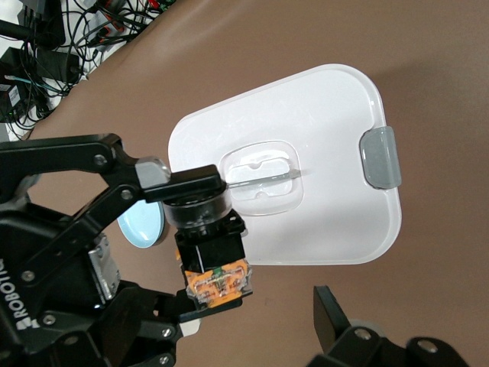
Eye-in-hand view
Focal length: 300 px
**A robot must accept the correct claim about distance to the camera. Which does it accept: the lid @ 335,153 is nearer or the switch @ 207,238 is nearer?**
the switch is nearer

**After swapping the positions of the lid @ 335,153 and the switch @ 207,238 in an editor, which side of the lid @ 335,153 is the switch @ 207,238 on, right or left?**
right

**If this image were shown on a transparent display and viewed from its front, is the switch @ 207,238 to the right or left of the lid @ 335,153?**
left

